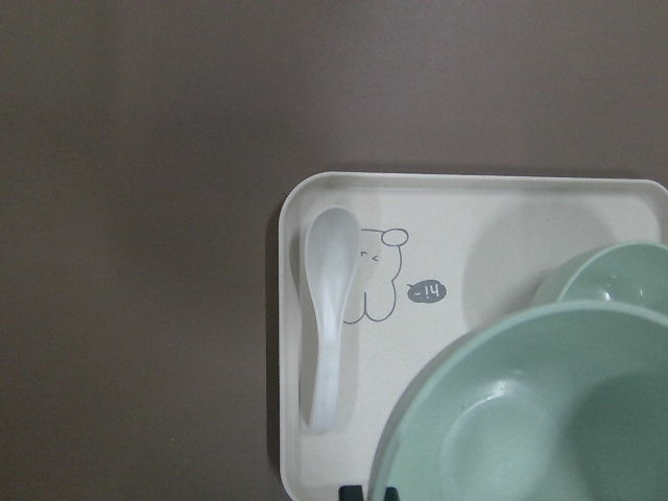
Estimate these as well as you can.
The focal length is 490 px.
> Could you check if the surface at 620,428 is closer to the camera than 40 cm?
yes
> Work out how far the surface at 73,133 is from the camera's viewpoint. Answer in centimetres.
27.6
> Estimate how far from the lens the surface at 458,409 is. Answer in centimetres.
19.4
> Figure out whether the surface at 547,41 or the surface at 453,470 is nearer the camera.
surface at 453,470
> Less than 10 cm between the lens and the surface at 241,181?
no
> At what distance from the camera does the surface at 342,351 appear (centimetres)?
32.1
